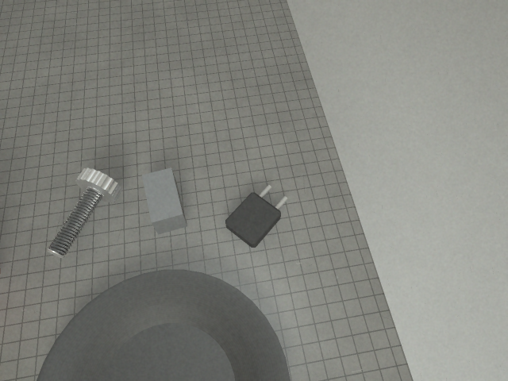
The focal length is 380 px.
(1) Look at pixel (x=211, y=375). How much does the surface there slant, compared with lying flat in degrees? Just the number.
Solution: 0
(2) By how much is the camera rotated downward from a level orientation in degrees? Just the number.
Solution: 62
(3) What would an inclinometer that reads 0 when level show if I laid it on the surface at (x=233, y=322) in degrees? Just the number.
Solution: 21
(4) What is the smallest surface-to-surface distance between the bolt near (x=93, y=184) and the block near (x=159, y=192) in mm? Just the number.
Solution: 21
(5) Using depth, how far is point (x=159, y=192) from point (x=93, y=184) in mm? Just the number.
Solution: 57
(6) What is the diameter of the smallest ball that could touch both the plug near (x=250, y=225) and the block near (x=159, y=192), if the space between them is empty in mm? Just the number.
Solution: 35
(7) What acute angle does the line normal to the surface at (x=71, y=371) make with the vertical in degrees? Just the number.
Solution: 21
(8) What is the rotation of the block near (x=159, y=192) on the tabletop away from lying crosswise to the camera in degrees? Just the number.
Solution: 73
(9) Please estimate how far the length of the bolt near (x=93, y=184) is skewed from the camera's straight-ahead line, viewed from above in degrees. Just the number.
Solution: 20
